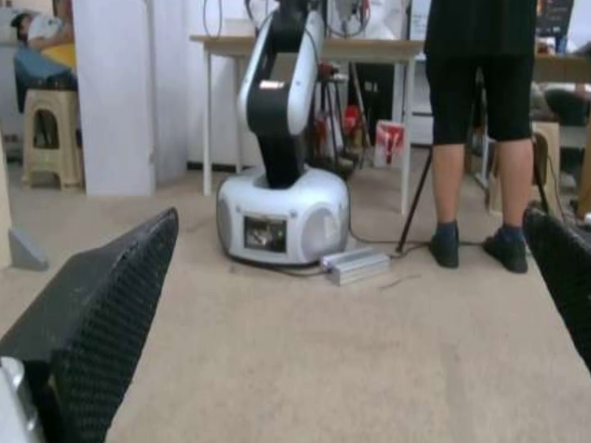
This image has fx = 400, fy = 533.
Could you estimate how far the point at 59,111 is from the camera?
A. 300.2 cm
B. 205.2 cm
B.
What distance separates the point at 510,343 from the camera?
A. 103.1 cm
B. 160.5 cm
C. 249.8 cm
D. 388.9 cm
A.
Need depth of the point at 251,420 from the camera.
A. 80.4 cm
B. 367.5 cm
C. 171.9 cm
A.
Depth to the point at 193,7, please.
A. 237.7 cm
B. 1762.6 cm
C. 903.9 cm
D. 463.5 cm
A.
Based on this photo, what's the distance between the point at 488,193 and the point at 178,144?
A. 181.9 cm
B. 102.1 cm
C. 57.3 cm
A.
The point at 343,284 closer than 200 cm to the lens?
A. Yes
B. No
A.
